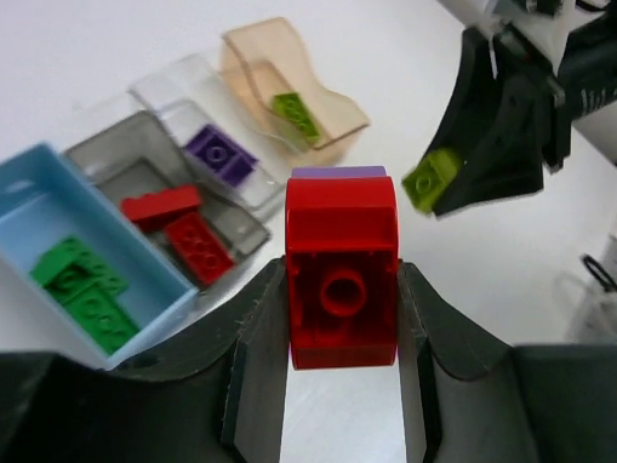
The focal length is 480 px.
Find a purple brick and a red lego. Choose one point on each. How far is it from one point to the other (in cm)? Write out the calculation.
Purple brick: pixel (215, 150), depth ≈ 42.8 cm
Red lego: pixel (150, 211), depth ≈ 40.4 cm
Offset across the image ≈ 7.3 cm
Depth offset = 42.8 - 40.4 = 2.4 cm
Distance = √(offset across the image² + depth offset²) = √(7.3² + 2.4²) = 7.7 cm
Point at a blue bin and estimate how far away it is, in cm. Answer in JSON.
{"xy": [35, 200], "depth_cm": 40.1}
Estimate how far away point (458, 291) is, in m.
0.53
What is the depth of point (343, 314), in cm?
13.6
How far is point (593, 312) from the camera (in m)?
0.59
